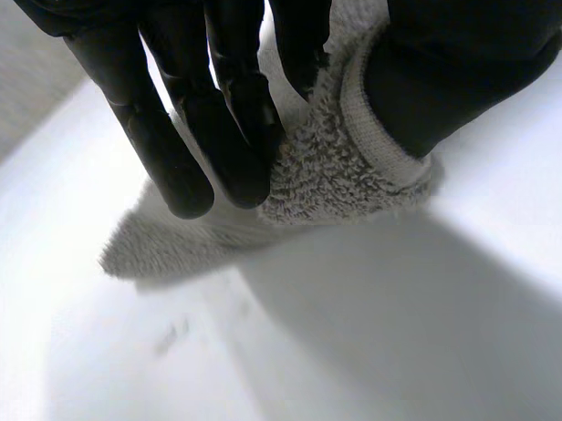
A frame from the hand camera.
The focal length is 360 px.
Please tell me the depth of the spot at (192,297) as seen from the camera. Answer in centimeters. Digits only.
20.6
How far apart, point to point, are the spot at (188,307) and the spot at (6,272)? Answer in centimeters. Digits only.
27.2
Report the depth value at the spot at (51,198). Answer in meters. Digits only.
0.404
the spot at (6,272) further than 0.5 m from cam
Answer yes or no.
no
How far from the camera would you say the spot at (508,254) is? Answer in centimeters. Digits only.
13.1
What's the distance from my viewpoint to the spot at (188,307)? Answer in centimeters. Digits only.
20.3
